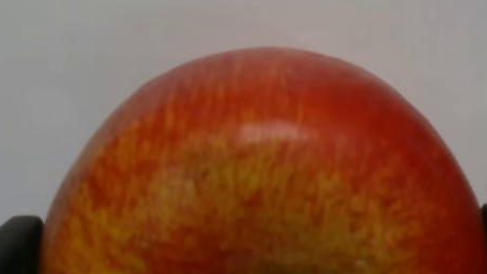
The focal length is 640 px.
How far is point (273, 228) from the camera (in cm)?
9.4
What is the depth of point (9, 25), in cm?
15.4
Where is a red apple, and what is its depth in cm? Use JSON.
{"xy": [263, 171], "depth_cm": 9.3}
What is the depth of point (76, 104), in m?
0.157
